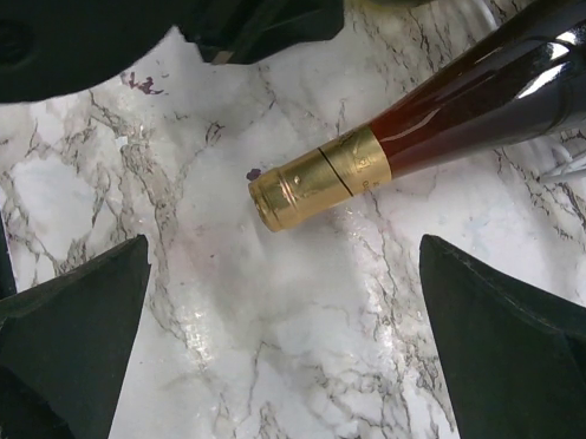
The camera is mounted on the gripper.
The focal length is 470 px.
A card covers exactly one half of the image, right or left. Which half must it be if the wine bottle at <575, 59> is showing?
left

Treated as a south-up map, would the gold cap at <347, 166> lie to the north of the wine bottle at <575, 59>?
yes

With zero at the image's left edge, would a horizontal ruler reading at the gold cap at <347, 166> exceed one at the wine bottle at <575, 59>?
no

